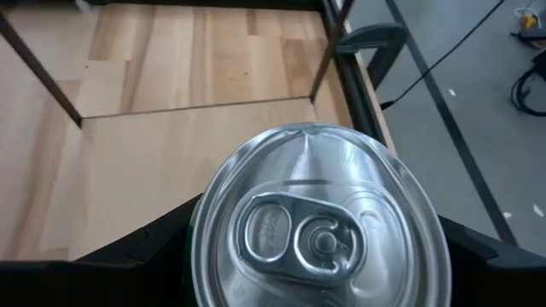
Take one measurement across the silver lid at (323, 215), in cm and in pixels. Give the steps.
Physical size: about 6.2 cm
Edge pixels: (196, 215), (435, 215)
Size in the image = 435 - 196 = 239 px
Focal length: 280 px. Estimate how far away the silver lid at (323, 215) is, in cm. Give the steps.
Distance from the camera = focal length * physical size / size in the image = 280 * 6.2 / 239 = 7.3 cm
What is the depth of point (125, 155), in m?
0.21
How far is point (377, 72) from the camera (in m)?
0.36
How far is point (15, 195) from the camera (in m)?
0.23
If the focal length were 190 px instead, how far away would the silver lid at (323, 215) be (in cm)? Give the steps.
Distance from the camera = focal length * physical size / size in the image = 190 * 6.2 / 239 = 4.9 cm
